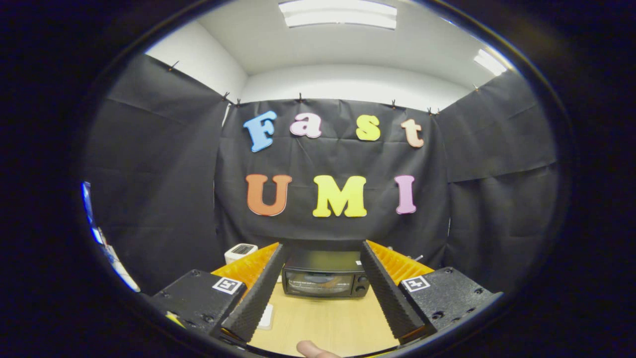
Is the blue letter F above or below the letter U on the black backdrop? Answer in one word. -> Above
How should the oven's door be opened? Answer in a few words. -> Grip its handle and pull gently.
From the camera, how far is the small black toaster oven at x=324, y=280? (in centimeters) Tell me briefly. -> 48.3 cm from the camera.
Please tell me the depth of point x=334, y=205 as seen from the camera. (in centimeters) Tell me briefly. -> Around 101.4 cm.
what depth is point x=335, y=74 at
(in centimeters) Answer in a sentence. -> It's 163.1 cm away.
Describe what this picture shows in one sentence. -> A fisheye view shows a two-jawed gripper facing a small dark oven on a light wooden surface, with colourful letters spelling "Fast UMI" on a black curtain behind it.
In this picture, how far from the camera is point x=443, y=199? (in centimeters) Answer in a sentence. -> Its depth is about 100.4 cm.
